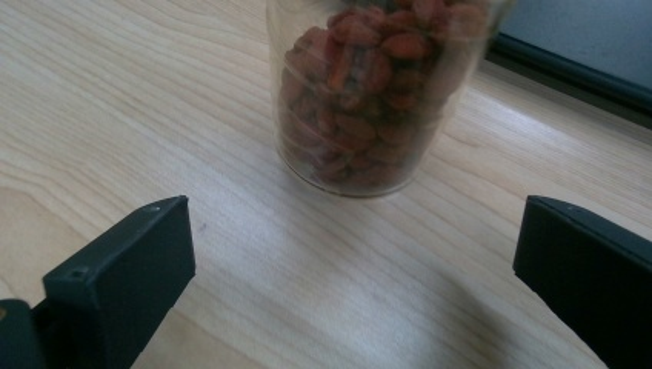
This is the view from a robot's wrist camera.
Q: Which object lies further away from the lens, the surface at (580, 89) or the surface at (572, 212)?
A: The surface at (580, 89)
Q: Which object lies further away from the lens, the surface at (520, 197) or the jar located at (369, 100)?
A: The surface at (520, 197)
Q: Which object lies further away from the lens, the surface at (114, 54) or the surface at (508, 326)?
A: The surface at (114, 54)
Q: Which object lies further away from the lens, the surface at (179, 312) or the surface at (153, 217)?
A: The surface at (179, 312)
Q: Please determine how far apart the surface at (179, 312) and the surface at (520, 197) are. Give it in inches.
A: 5.1 inches
